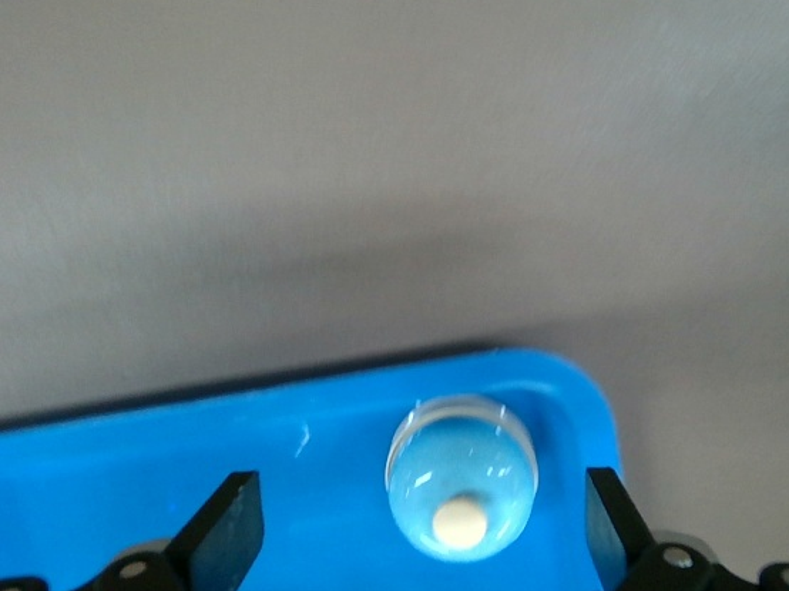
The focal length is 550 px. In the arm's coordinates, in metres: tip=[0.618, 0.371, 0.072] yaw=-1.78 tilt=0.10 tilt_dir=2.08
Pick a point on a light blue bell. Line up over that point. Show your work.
Light blue bell: at (460, 482)
Spot straight below the gripper: (441, 398)
Error right in the picture ~ 0.009 m
Error up in the picture ~ -0.022 m
Picture right, in the arm's axes = (cos(yaw), sin(yaw)) = (cos(-1.78), sin(-1.78)) = (-0.208, -0.978)
Picture up, in the arm's axes = (-sin(yaw), cos(yaw)) = (0.978, -0.208)
Move = error right * picture right + error up * picture up = 0.009 * (-0.208, -0.978) + (-0.022) * (0.978, -0.208) = (-0.023, -0.004) m
New position = tip + move = (0.618, 0.371) + (-0.023, -0.004) = (0.595, 0.367) m
Length of the move = sqrt((-0.023)**2 + (-0.004)**2) = 0.023 m
Lined up before the move (within 0.02 m)? 0.023 >= 0.02, so no
